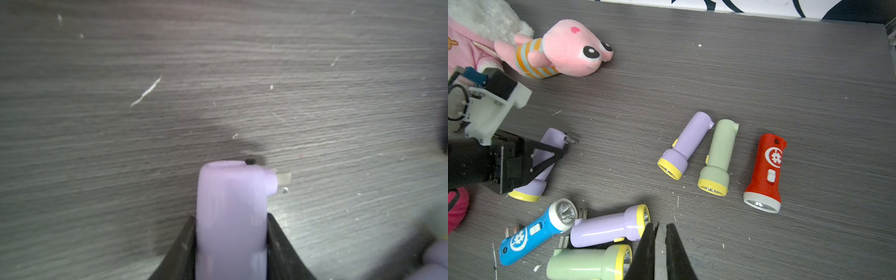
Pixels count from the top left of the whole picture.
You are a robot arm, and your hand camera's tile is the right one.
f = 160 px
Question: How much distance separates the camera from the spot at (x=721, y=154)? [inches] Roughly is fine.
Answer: 10 inches

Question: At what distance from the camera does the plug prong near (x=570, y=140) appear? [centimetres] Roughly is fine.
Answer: 32 centimetres

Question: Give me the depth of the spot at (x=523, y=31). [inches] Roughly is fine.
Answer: 15 inches

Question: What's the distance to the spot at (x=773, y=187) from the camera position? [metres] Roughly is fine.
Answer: 0.23 metres

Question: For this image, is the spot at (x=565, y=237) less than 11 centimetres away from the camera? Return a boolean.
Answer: false

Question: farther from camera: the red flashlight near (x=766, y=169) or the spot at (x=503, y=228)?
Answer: the spot at (x=503, y=228)

